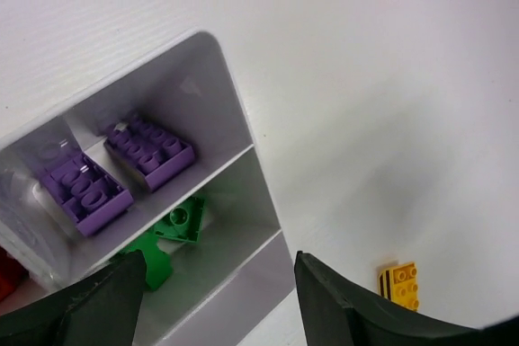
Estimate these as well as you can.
<question>How far is it, along the gripper's heading, from the fingertips to the yellow lego located at (398, 280) (m)? Return JSON.</question>
<answer>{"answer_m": 0.083}</answer>
<question>My fingers vs the block located at (180, 225): how far apart, left to right (m)? Return JSON. Count right as positive.</question>
<answer>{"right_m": -0.029}</answer>
<question>i need the depth for the green lego located at (157, 261)
In m, please. Return JSON.</question>
<answer>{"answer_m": 0.219}</answer>
<question>Report the distance the block located at (180, 225) lies ahead of the fingertips along the gripper's heading. In m, please. Return JSON.</question>
<answer>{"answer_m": 0.064}</answer>
<question>What is the lateral distance, with direction, from the gripper tips to the green lego located at (157, 261) (m)? Return JSON. Use signs: + is right.</question>
<answer>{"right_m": -0.041}</answer>
